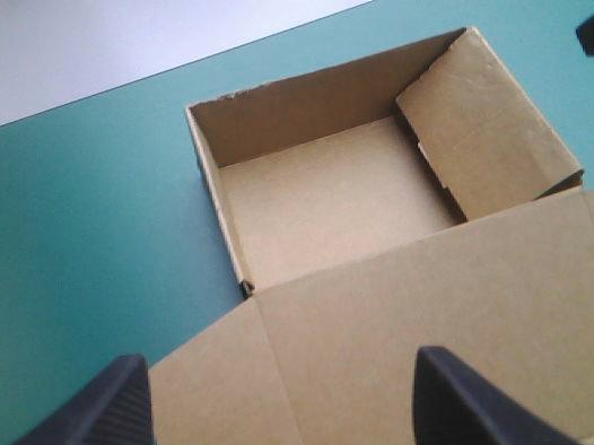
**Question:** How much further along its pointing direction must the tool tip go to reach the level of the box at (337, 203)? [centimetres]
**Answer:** 39.0 cm

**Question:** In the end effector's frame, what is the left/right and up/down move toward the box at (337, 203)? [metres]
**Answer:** right: 0.058 m, then down: 0.076 m

